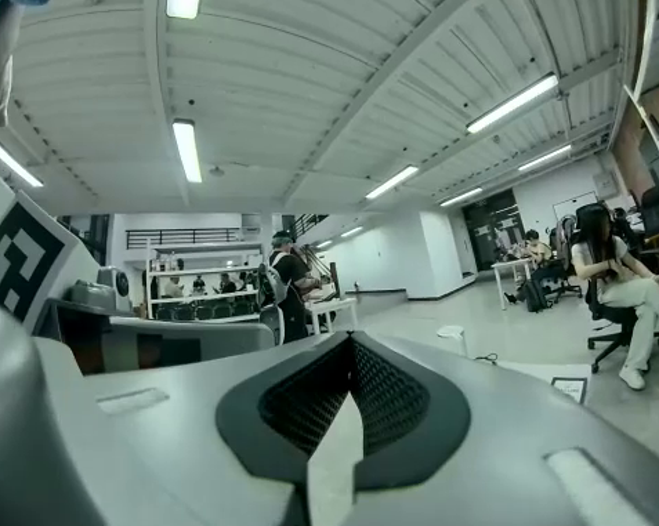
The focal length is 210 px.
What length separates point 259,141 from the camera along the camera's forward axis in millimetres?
2330

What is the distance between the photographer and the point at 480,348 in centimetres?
181.2

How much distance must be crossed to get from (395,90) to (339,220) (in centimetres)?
391.1

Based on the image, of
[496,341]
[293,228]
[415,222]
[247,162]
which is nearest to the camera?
[496,341]

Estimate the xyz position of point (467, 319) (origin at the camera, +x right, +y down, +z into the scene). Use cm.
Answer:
(209.0, 94.3, 280.4)

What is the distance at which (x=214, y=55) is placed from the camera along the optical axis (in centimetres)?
108.4

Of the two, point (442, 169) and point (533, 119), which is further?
point (442, 169)

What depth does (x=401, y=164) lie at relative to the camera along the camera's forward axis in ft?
10.947

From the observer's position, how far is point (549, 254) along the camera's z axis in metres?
2.076

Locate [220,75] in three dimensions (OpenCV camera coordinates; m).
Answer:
(-1.014, -1.566, 1.285)

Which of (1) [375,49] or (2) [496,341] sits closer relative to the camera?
(1) [375,49]

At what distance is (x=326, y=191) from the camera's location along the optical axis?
164.36 inches

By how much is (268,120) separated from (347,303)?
2.283 m

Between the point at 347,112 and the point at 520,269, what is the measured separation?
14.520 feet

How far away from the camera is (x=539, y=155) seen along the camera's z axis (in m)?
2.585

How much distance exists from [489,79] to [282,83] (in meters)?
2.257

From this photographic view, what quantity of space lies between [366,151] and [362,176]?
2.701 ft

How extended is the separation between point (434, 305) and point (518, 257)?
2156 millimetres

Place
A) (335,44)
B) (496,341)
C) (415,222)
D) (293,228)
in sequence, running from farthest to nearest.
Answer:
(293,228), (415,222), (496,341), (335,44)

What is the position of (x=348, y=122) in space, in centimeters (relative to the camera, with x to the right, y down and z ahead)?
(17.9, -150.5, 191.6)

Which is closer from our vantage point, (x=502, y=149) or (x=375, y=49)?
(x=375, y=49)

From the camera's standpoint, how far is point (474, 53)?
1.063 metres

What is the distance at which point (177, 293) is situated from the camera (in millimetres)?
3711
